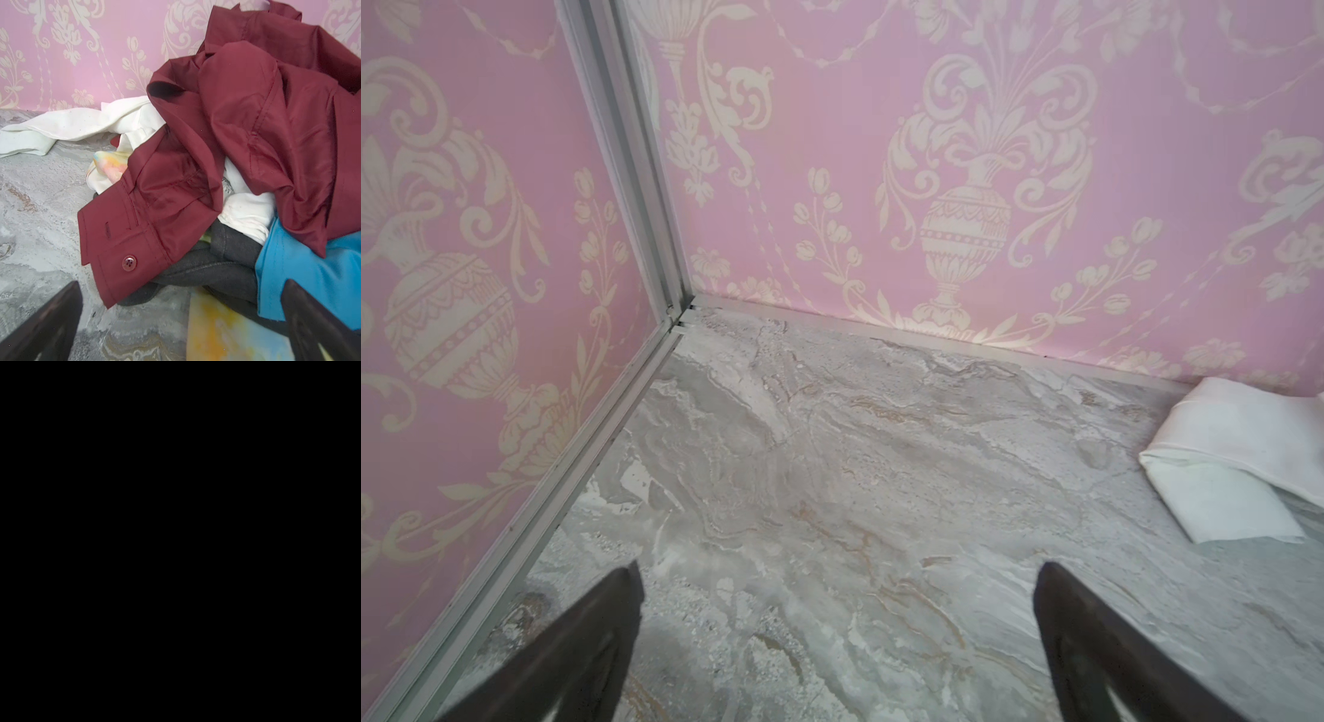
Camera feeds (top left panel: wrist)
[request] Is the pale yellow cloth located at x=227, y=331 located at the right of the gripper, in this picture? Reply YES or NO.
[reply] YES.
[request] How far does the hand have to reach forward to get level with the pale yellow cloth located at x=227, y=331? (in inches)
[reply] Approximately 1.4 in.
